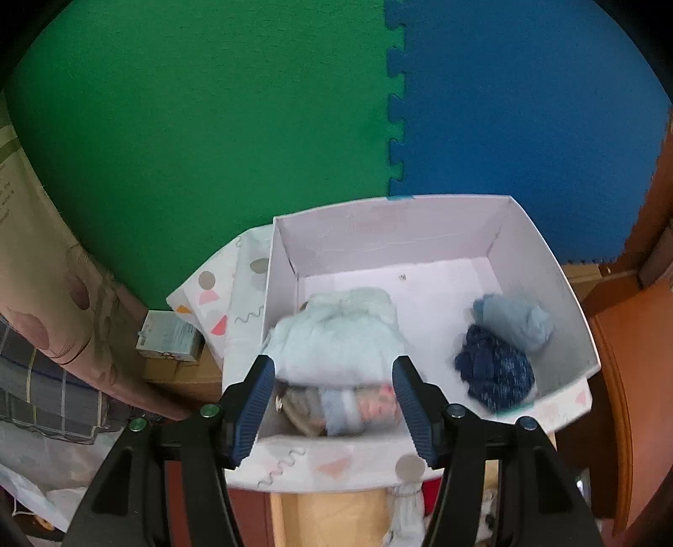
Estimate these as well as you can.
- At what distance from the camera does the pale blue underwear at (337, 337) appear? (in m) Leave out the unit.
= 0.165
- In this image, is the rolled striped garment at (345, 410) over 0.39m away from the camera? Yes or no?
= no
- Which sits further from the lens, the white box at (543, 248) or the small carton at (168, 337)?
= small carton
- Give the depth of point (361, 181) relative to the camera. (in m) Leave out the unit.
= 0.416
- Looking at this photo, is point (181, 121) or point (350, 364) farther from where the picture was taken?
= point (181, 121)
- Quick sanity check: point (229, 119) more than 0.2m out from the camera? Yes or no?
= yes
